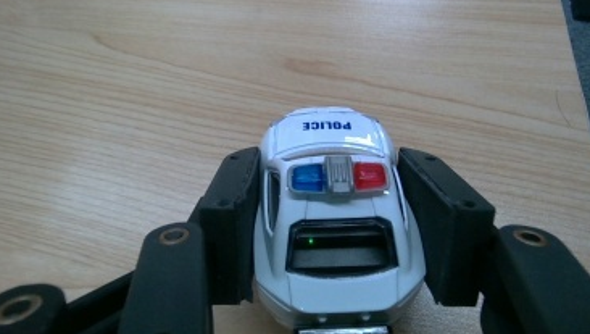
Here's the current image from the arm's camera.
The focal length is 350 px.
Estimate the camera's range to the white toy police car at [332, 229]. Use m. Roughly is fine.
0.07 meters

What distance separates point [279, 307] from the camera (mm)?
64 millimeters

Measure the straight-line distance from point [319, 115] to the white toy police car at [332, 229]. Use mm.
34 millimeters

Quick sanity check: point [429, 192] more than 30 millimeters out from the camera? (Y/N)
Y

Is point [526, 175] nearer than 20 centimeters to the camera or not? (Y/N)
Y

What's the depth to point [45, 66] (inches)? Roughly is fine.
6 inches

